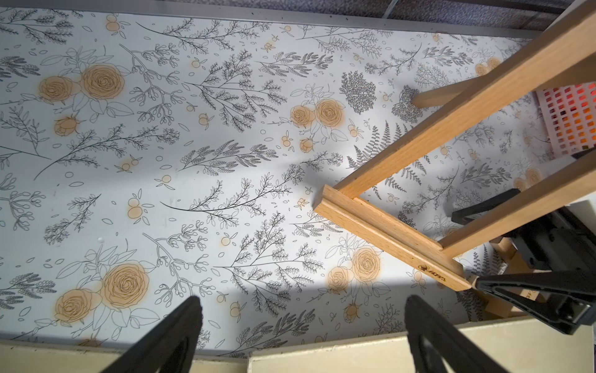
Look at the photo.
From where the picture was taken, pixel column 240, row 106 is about 26.1 centimeters away.
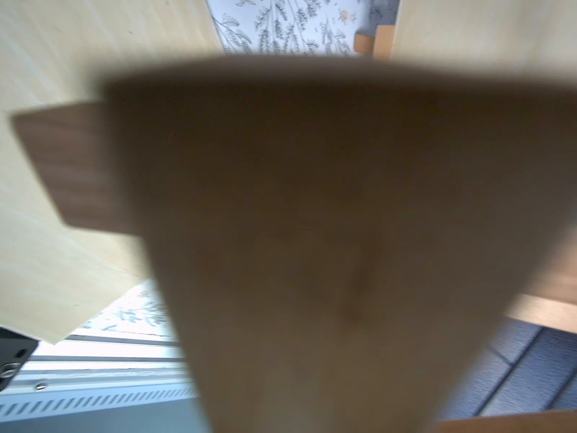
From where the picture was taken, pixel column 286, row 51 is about 27.2 centimeters away.
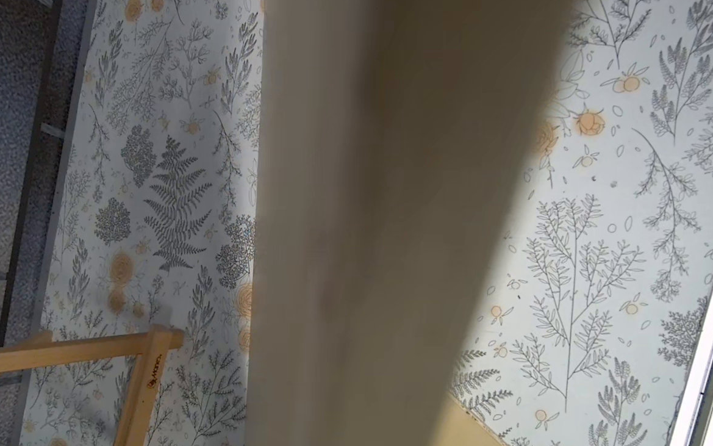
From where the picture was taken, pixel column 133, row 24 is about 52.6 centimeters away.
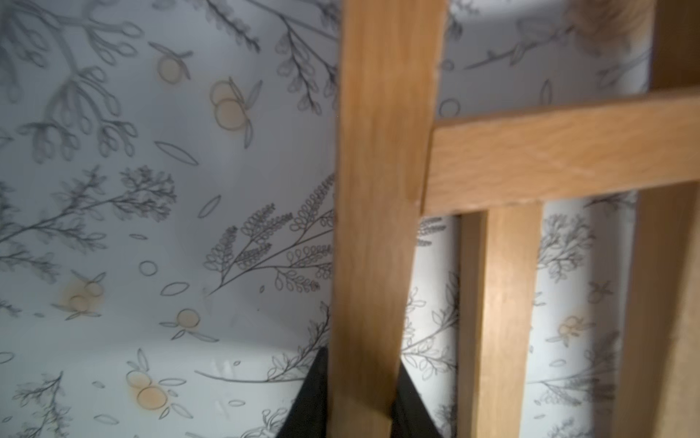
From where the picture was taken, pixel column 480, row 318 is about 8.2 centimeters away.
